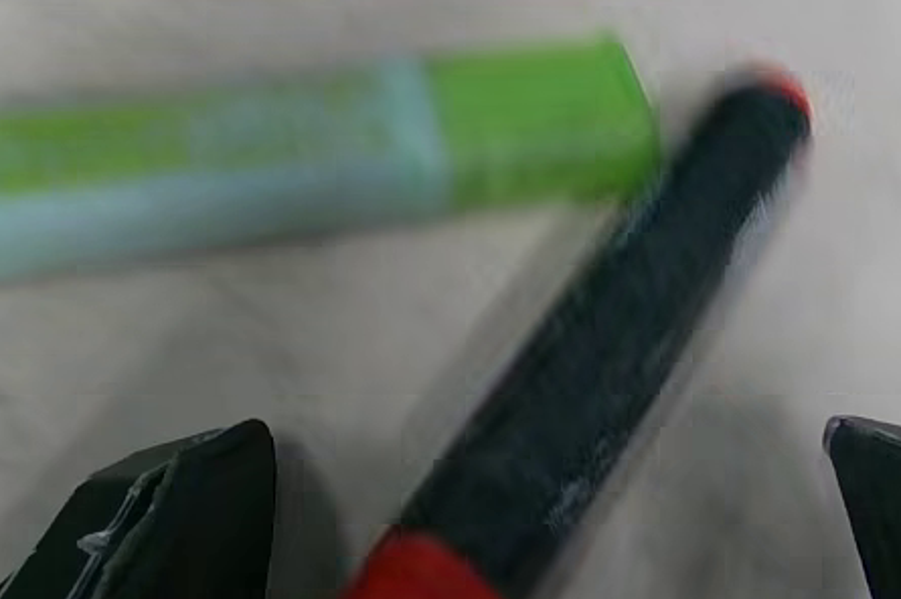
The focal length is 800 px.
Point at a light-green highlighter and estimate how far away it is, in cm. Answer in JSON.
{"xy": [1, 195], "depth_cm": 10.0}
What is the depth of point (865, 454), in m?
0.088
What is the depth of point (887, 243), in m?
0.123
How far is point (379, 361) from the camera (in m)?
0.106
